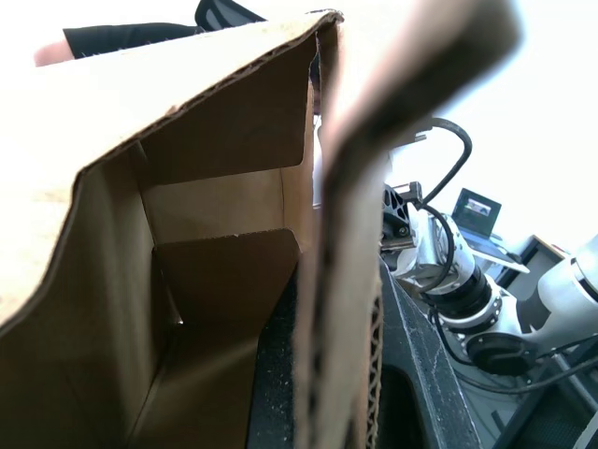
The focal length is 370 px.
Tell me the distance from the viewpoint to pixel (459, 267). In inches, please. About 14.0 in from the camera.
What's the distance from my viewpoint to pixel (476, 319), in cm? I'd estimate 36.6 cm.
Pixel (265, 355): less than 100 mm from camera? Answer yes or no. Yes.
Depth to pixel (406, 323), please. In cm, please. 7.1 cm, roughly.
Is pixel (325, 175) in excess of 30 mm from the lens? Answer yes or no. Yes.
